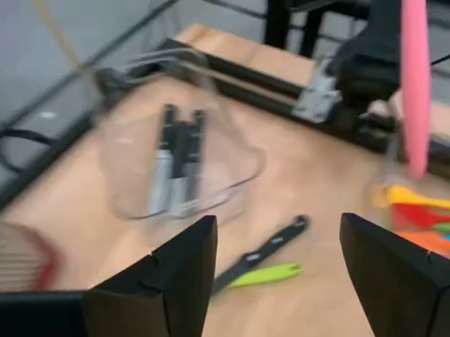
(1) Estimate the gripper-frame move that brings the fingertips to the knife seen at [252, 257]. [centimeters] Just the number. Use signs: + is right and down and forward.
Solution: [-0.6, +16.8, +21.2]
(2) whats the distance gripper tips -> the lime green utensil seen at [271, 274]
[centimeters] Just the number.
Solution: 27.5
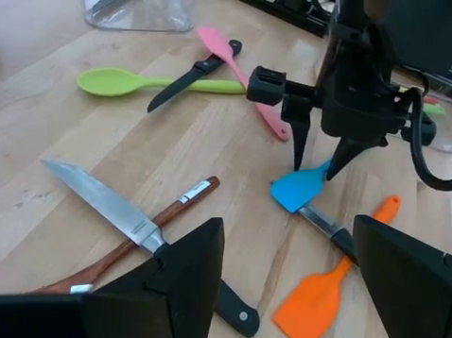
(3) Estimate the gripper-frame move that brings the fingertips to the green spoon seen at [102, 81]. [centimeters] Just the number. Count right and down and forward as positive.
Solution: [-18.2, -3.6, +25.2]
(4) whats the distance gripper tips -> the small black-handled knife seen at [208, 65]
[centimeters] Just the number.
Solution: 33.2
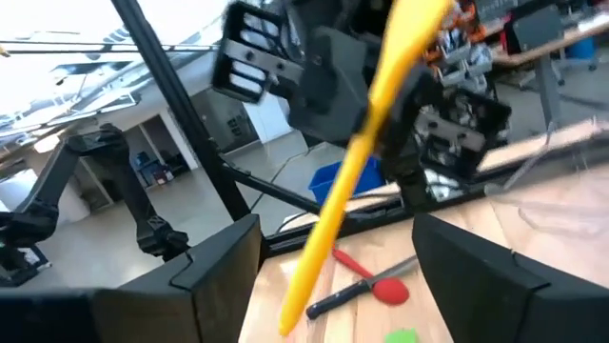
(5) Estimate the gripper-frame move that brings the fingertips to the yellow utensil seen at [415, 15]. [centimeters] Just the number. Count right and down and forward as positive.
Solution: [+2.8, -7.0, +2.4]
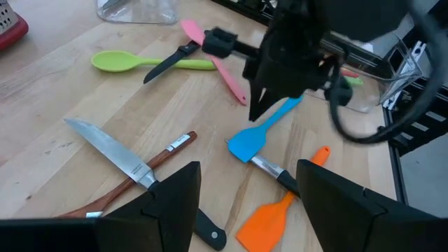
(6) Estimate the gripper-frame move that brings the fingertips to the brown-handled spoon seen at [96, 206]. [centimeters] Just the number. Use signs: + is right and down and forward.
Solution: [-13.8, +9.3, +8.5]
